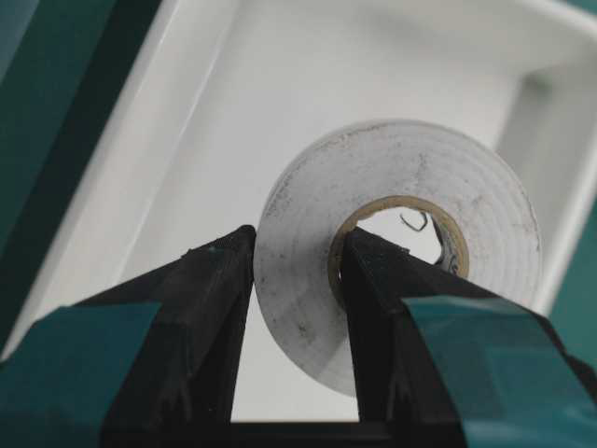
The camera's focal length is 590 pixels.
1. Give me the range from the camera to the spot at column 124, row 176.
0.301 metres
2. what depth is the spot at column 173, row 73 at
0.304 metres
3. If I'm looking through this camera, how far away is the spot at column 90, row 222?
0.290 metres
